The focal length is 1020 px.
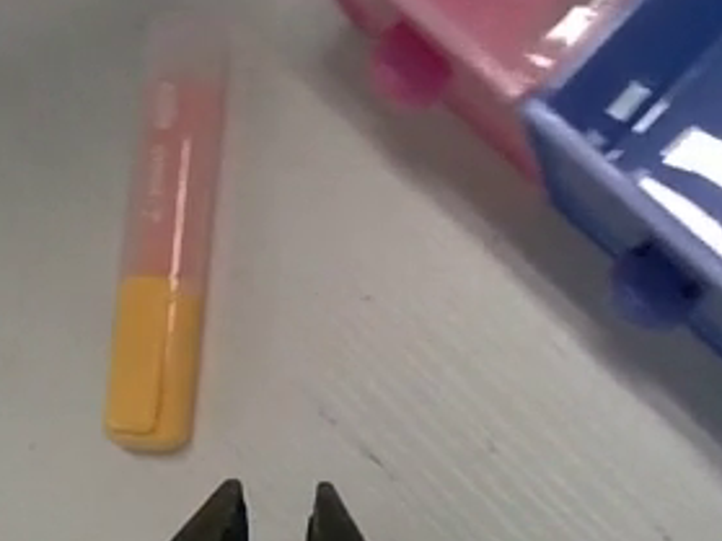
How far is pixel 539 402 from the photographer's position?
25.1cm

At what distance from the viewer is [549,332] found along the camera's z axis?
9.98 inches

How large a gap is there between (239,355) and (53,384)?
0.187 ft

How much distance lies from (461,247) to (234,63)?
0.273 ft

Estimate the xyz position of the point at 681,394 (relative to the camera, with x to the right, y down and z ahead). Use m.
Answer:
(0.076, 0.030, 0.243)

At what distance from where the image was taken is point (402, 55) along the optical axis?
23.2 cm

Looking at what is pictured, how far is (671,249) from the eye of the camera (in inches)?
7.14

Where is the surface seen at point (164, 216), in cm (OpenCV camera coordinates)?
(-5.2, -1.4, 27.0)

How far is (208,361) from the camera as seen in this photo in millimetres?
274

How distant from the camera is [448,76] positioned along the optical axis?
0.23 m

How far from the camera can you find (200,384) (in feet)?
0.90

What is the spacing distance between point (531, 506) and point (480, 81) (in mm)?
107

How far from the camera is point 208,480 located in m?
0.27

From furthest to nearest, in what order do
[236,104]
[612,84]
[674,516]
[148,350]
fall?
[236,104] → [148,350] → [674,516] → [612,84]

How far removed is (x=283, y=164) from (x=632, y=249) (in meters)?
0.10

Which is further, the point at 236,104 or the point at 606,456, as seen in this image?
the point at 236,104

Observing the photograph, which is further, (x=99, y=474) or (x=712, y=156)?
(x=99, y=474)
